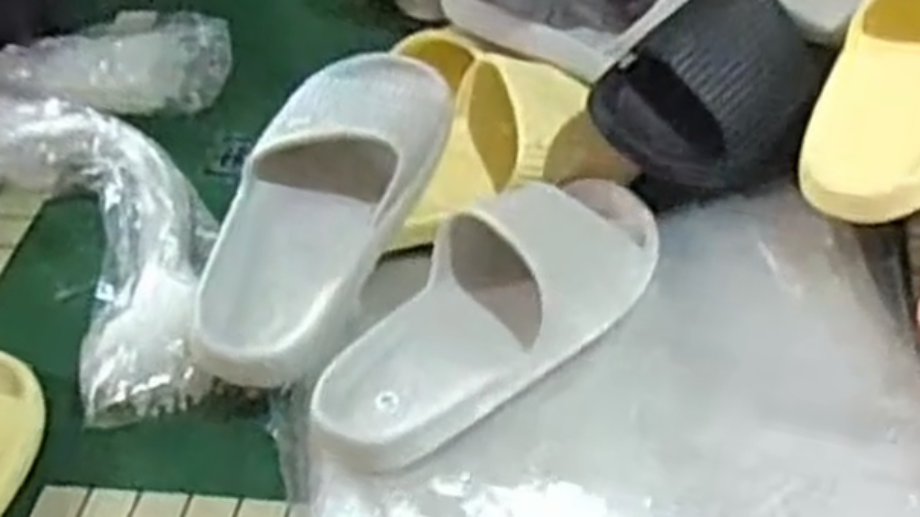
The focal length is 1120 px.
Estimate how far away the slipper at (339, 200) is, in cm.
71.4
